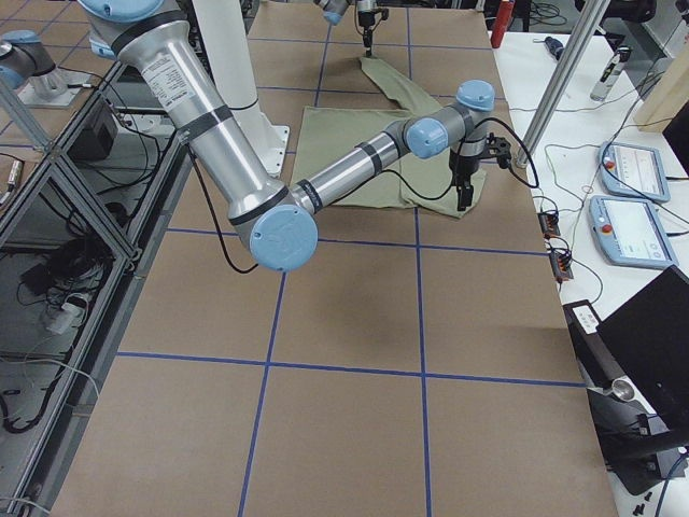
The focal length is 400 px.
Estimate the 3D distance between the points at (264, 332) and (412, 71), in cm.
137.9
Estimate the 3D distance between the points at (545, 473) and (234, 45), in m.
1.331
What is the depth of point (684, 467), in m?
0.972
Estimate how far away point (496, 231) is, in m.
1.273
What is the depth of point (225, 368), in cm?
101.7
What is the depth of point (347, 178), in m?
0.855
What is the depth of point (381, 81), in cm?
176.3
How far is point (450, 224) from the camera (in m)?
1.294
